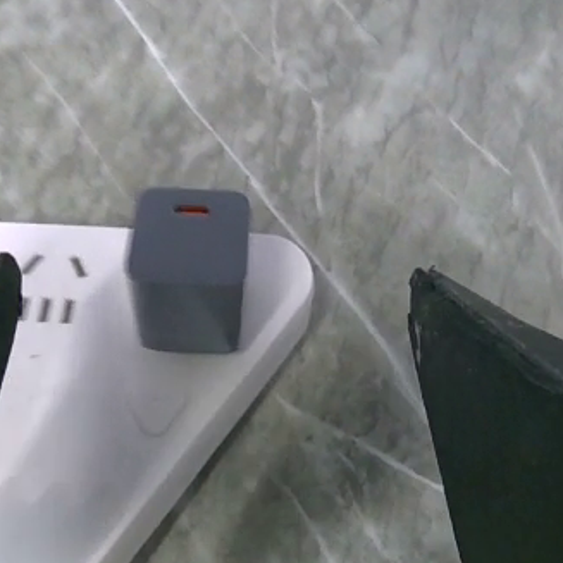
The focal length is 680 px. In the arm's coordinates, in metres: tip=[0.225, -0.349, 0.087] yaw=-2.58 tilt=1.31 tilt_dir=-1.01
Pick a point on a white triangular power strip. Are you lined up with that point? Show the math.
White triangular power strip: at (107, 424)
Spot straight below the gripper: (213, 283)
Error right in the image ≈ -0.028 m
Error up in the image ≈ -0.026 m
Image right, in the arm's axes = (cos(yaw), sin(yaw)) = (cos(-2.58), sin(-2.58)) = (-0.846, -0.533)
Image up, in the arm's axes = (-sin(yaw), cos(yaw)) = (0.533, -0.846)
Move = error right × image right + error up × image up = -0.028 × (-0.846, -0.533) + (-0.026) × (0.533, -0.846) = (0.010, 0.037) m
New position = tip + move = (0.225, -0.349) + (0.010, 0.037) = (0.235, -0.312) m
Distance to move = √(0.010² + 0.037²) = 0.038 m
Lined up (within 0.02 m)? 0.038 ≥ 0.02, so no
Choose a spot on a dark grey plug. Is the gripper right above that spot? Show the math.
Dark grey plug: at (191, 235)
Spot straight below the gripper: (213, 283)
Error right in the image ≈ -0.005 m
Error up in the image ≈ 0.013 m
Image right, in the arm's axes = (cos(yaw), sin(yaw)) = (cos(-2.58), sin(-2.58)) = (-0.846, -0.533)
Image up, in the arm's axes = (-sin(yaw), cos(yaw)) = (0.533, -0.846)
Move = error right × image right + error up × image up = -0.005 × (-0.846, -0.533) + 0.013 × (0.533, -0.846) = (0.011, -0.008) m
New position = tip + move = (0.225, -0.349) + (0.011, -0.008) = (0.236, -0.357) m
Distance to move = √(0.011² + (-0.008)²) = 0.014 m
Lined up (within 0.02 m)? 0.014 < 0.02, so yes
